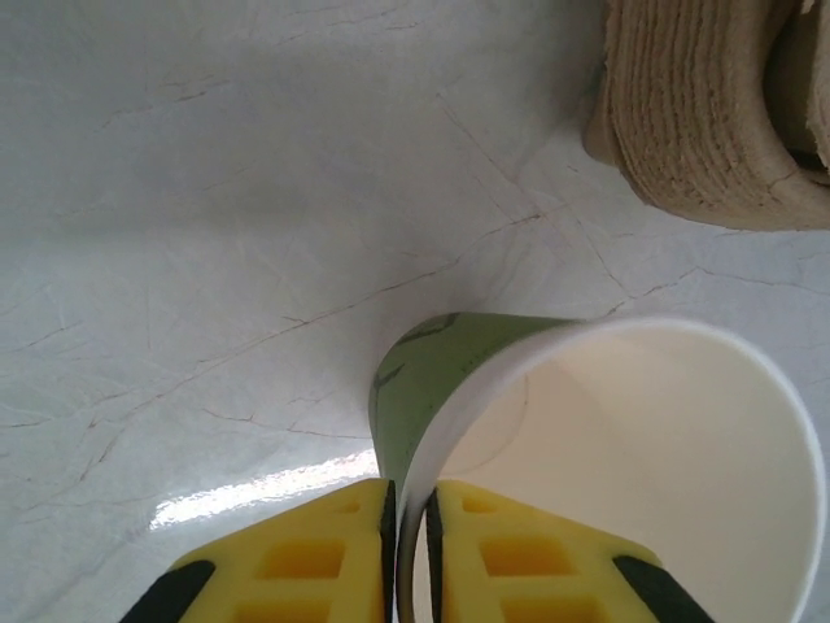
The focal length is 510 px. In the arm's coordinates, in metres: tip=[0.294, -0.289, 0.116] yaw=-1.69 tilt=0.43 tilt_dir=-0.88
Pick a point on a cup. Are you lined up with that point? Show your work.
Cup: at (655, 431)
Spot straight below the gripper: (412, 506)
Error right in the picture ≈ 0.075 m
Error up in the picture ≈ -0.003 m
Picture right, in the arm's axes = (cos(yaw), sin(yaw)) = (cos(-1.69), sin(-1.69)) = (-0.119, -0.993)
Picture up, in the arm's axes = (-sin(yaw), cos(yaw)) = (0.993, -0.119)
Move = error right · picture right + error up · picture up = 0.075 · (-0.119, -0.993) + (-0.003) · (0.993, -0.119) = (-0.012, -0.074) m
Target = tip + move = (0.294, -0.289) + (-0.012, -0.074) = (0.282, -0.363) m
Length of the move = √((-0.012)² + (-0.074)²) = 0.075 m
Lined up (within 0.02 m)? 0.075 ≥ 0.02, so no
